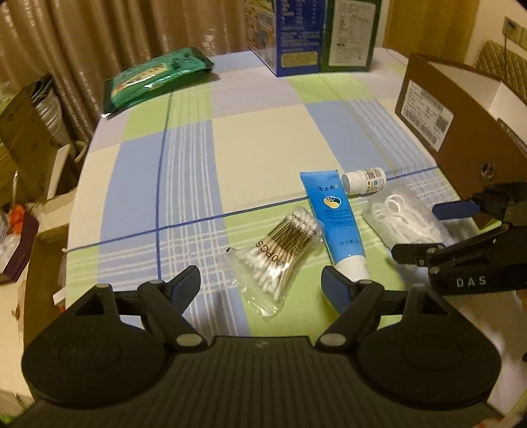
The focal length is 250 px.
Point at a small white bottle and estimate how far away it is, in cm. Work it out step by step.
Pixel: (364, 181)
Opposite edges: (362, 169), (366, 194)
Size in the image = sqrt((366 - 362)^2 + (194 - 169)^2) = 25 px
Actual size: about 2.6 cm
Depth = focal length * actual size / size in the image = 250 * 2.6 / 25 = 26.0 cm
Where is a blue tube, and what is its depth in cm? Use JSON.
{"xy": [334, 217], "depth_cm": 21.9}
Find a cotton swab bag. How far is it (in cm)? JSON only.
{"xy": [280, 254], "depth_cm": 19.6}
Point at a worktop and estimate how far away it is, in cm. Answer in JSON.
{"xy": [263, 138], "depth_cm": 30.8}
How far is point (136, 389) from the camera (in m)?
0.04
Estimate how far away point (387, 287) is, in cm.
19.3
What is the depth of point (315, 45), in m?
0.37
